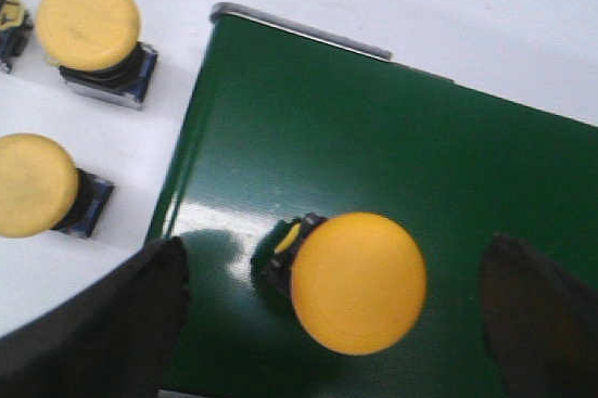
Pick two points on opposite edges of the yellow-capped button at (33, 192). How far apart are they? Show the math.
Real size ≈ 3.6 cm
Endpoints: (33, 135), (33, 234)
Size in pixels = 234 − 135 = 99 px
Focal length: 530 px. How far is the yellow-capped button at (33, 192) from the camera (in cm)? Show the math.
Distance from the camera = focal length × real size / size in pixels = 530 × 3.6 / 99 = 19.3 cm
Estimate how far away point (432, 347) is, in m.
0.222
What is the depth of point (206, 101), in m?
0.220
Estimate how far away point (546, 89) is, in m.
0.337
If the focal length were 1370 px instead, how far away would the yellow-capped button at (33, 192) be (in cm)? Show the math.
Distance from the camera = focal length × real size / size in pixels = 1370 × 3.6 / 99 = 49.8 cm
